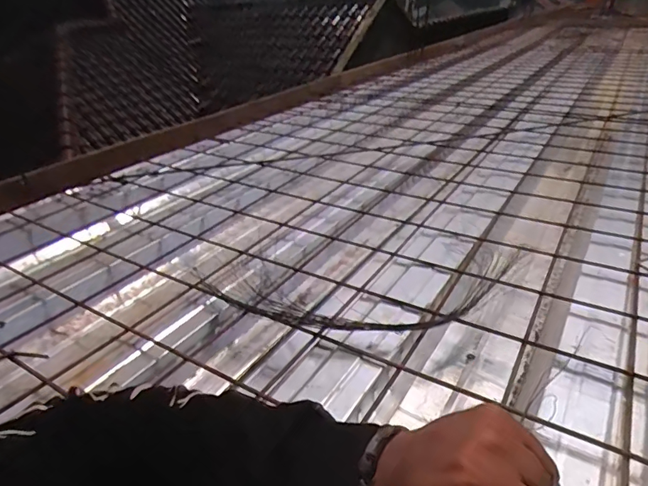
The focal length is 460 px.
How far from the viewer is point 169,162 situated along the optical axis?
5.061ft

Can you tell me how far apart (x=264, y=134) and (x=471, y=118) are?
0.882 meters

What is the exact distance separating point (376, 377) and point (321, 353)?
0.102 meters

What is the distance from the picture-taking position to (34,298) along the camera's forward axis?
0.954 m

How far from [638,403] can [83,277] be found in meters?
1.053

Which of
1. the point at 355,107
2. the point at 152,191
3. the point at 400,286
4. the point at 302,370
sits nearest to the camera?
the point at 302,370

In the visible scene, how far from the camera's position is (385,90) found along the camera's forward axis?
243.4cm

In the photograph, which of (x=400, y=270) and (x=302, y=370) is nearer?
(x=302, y=370)

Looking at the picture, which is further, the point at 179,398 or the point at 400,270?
the point at 400,270

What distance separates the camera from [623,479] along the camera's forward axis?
20.92 inches

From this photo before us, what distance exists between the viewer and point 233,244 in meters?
1.194

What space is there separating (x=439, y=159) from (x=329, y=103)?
85.2 cm

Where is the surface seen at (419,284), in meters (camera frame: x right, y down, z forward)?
(0.185, 0.081, 0.881)

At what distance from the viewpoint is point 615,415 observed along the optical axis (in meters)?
0.610

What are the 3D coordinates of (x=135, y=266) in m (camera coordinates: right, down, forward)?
(-0.436, 0.055, 1.058)

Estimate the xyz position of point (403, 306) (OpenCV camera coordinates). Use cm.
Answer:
(14.5, 11.5, 83.1)

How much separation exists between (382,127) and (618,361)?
1.415 metres

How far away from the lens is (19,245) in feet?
3.669

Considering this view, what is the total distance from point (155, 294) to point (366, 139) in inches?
44.63

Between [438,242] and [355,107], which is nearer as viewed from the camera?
[438,242]

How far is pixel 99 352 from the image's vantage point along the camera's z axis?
0.773 m

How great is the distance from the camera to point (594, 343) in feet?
2.385

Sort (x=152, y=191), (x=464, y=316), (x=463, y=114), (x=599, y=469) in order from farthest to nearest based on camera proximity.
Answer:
1. (x=463, y=114)
2. (x=152, y=191)
3. (x=464, y=316)
4. (x=599, y=469)
